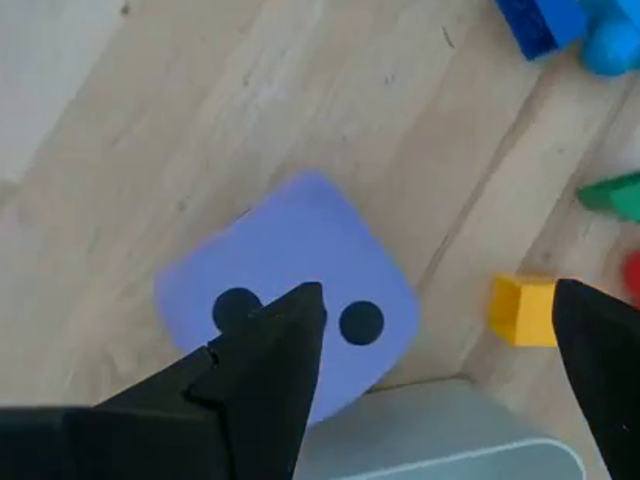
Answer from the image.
1. how much to nudge the hand left or right for the yellow block at pixel (519, 313)
right by 55 mm
2. Verify: TCP axis passes within 23 mm of the purple dotted die at pixel (299, 240). True or false?
false
3. would 200 mm of forward travel leave the gripper short of the yellow block at pixel (519, 313)
True or false?
false
